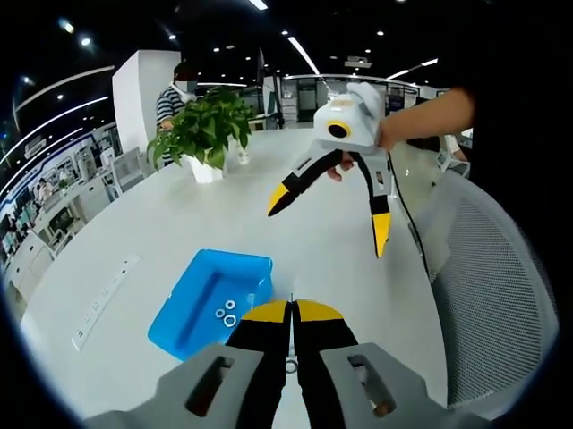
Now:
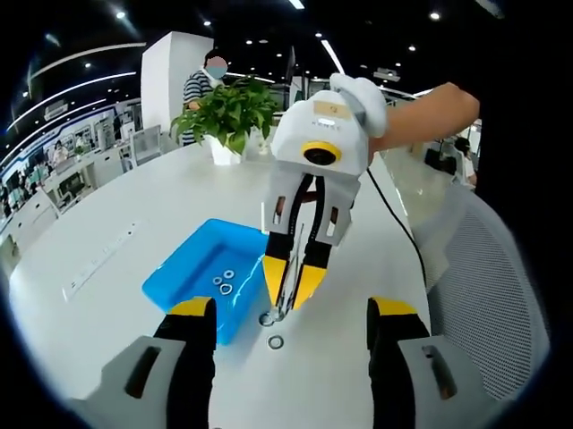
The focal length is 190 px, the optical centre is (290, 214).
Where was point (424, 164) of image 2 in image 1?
[406, 145]
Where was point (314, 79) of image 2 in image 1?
[286, 77]
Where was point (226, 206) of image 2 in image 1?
[215, 228]
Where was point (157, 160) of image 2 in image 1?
[140, 185]
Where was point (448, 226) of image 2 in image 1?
[446, 217]
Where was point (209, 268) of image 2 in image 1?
[209, 301]
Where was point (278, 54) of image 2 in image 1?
[247, 58]
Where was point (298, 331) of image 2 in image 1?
hidden
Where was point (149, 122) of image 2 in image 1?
[128, 145]
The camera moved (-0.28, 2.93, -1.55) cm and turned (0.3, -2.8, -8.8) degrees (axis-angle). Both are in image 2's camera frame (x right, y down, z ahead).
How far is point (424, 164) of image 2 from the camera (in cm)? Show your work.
Same point in image 1: (406, 145)
Lens distortion: too large to triangulate
Depth: about 400.2 cm
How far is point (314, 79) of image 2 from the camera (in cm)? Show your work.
Same point in image 1: (286, 77)
Lens distortion: too large to triangulate
Depth: about 495.5 cm
